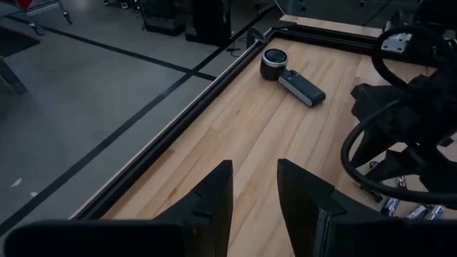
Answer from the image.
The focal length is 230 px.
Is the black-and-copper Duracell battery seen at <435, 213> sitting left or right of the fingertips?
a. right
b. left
a. right
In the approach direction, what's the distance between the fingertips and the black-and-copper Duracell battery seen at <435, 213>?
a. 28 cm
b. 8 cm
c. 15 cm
c. 15 cm
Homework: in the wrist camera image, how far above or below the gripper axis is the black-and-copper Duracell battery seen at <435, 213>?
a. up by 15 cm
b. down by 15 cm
b. down by 15 cm
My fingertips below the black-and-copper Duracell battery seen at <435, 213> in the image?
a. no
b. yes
a. no
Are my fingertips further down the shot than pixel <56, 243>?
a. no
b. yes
a. no
